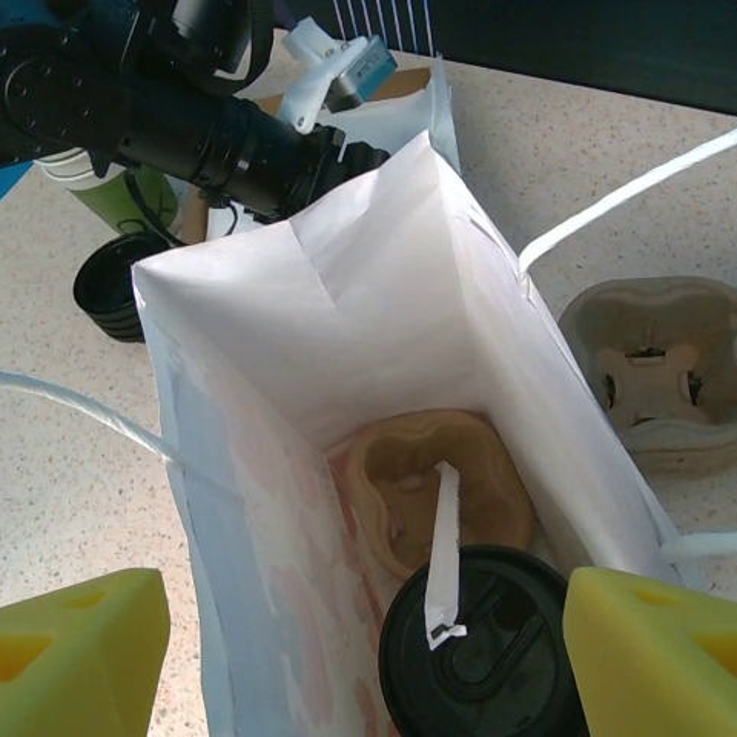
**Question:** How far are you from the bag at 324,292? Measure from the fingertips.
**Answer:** I'd put it at 15.4cm.

